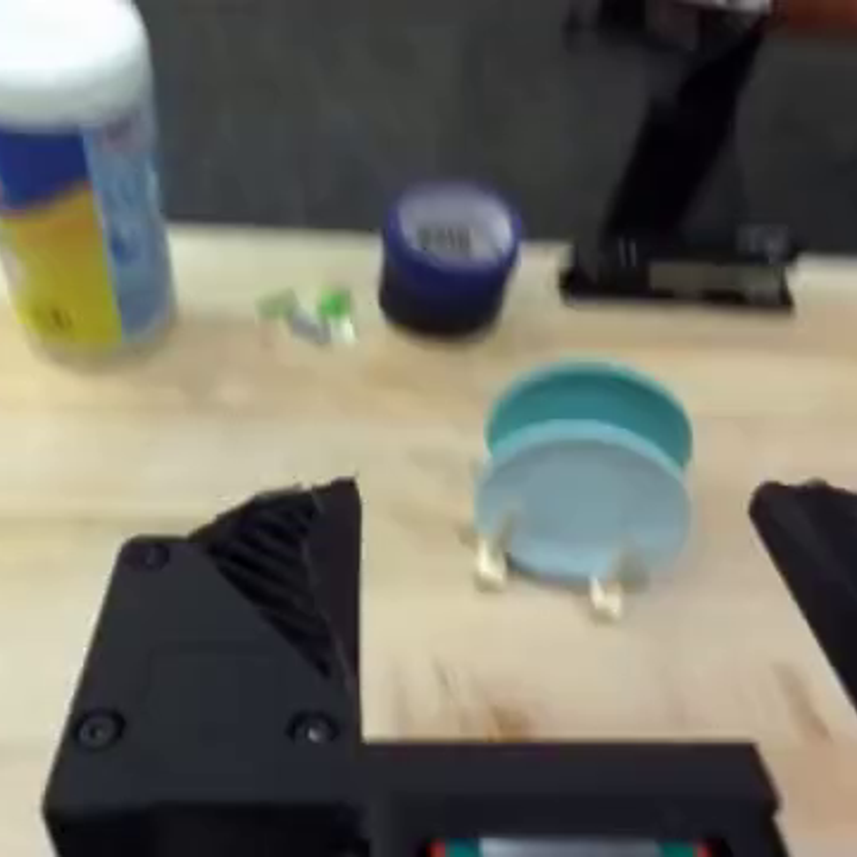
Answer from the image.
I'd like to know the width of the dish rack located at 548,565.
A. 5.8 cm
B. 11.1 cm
B
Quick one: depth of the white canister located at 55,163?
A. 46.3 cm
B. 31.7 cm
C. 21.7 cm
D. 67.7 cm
A
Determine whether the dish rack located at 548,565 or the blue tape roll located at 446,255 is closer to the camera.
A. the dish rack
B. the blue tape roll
A
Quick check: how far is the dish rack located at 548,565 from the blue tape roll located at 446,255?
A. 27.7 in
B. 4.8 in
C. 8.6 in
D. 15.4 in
C
